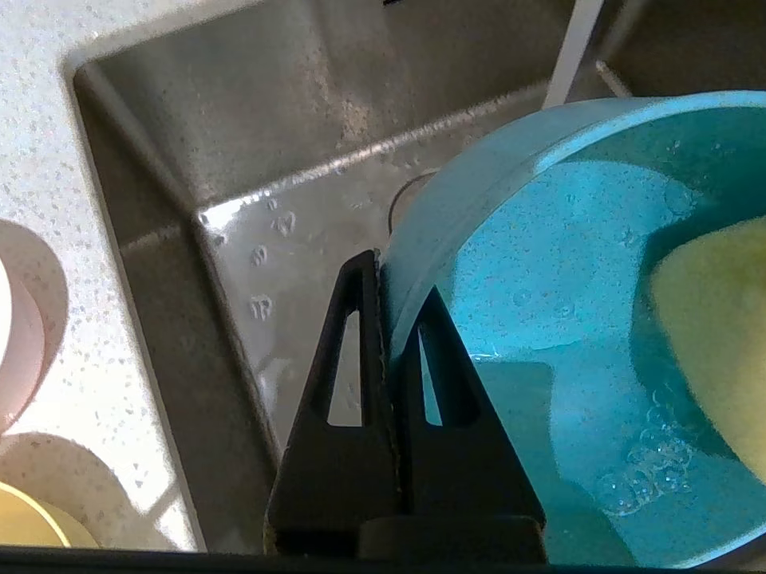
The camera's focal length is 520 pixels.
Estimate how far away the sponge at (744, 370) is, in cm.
13.4
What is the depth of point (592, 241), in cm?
15.6
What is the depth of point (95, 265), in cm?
29.7
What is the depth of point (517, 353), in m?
0.167
